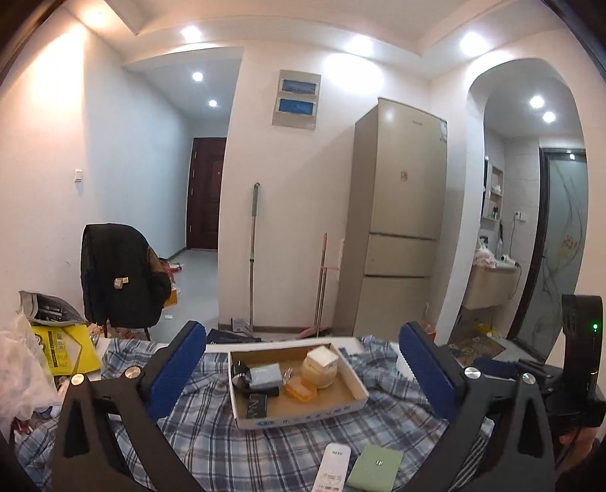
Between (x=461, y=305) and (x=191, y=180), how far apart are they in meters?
4.582

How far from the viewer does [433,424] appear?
0.297 meters

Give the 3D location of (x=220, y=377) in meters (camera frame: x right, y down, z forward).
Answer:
(-0.172, 0.255, 0.415)

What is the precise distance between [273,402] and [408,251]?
1230mm

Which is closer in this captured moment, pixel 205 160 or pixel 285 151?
pixel 285 151

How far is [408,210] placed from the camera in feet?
4.166

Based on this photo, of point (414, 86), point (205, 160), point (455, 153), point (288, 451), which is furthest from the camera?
point (205, 160)

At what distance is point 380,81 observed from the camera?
4.931 ft

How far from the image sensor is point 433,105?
61.82 inches

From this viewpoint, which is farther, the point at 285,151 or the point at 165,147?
the point at 165,147

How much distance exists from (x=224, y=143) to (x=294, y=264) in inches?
129.51

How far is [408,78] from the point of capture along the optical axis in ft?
4.967

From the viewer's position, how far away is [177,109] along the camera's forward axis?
275.0 cm

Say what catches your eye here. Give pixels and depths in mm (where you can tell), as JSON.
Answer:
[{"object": "fridge", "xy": [401, 212], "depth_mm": 1269}, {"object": "black jacket", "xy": [117, 276], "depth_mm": 1097}, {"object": "yellow bag", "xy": [64, 348]}, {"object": "grey case", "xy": [265, 377], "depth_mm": 400}, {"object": "shallow cardboard box", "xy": [356, 394], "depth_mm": 398}, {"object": "white remote", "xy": [333, 469]}]

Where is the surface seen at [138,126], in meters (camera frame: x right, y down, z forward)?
(-1.887, -1.482, 1.853)

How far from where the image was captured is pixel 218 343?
1.611 metres

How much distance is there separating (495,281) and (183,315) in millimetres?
2935

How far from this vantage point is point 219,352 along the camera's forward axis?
49.9cm
